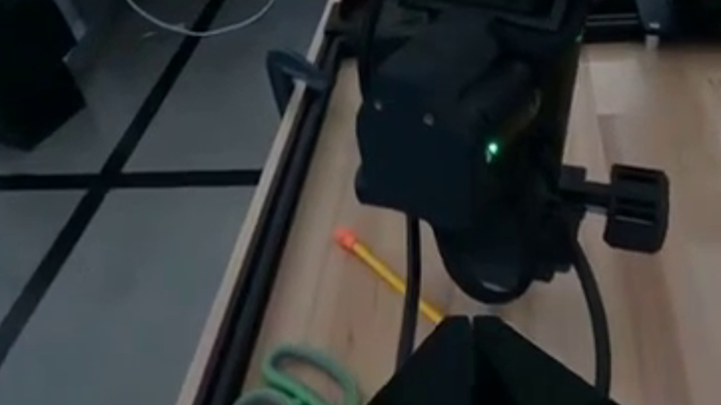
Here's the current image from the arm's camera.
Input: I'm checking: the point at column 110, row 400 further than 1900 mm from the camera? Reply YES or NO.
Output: NO
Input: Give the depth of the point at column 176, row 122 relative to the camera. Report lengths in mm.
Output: About 2222 mm from the camera.
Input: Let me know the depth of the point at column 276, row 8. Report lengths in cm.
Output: About 271.0 cm.
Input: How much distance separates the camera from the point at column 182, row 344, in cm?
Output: Around 152.2 cm.
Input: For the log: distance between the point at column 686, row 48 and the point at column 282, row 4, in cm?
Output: ~231.7 cm
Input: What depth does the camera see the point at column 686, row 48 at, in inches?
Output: Approximately 23.6 in.
